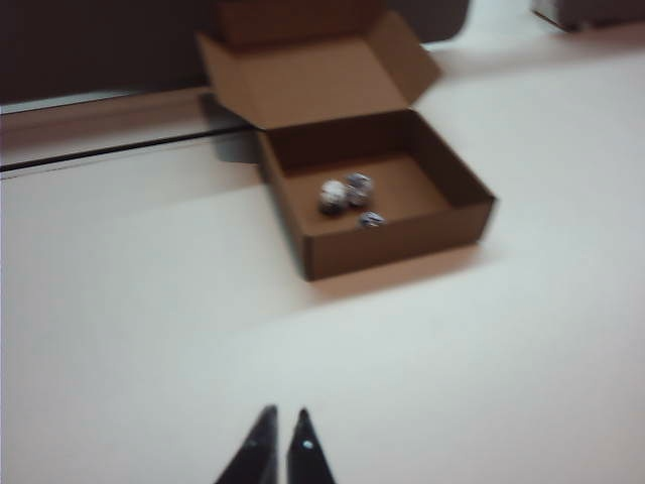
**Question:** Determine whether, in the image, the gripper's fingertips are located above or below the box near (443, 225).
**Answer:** below

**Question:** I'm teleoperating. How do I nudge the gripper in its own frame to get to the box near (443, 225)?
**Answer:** right by 120 millimeters, down by 129 millimeters and forward by 350 millimeters

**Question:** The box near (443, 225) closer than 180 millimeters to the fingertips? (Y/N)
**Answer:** N

